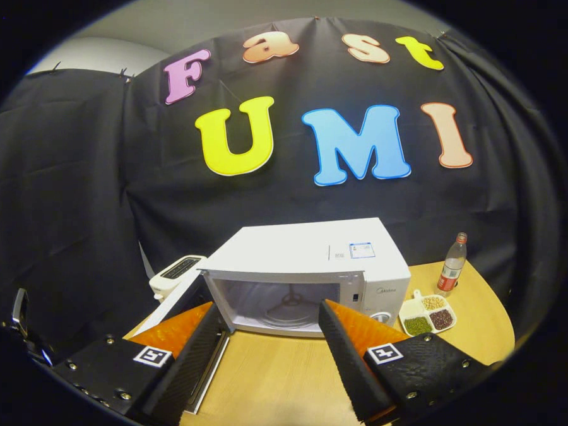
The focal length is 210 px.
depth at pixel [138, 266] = 67.8 centimeters.
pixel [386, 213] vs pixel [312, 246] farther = Pixel [386, 213].
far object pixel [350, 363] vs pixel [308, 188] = Pixel [308, 188].
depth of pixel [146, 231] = 72.0 centimeters.
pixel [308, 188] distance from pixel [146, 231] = 70.0 centimeters.
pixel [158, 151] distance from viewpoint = 68.2 centimeters.
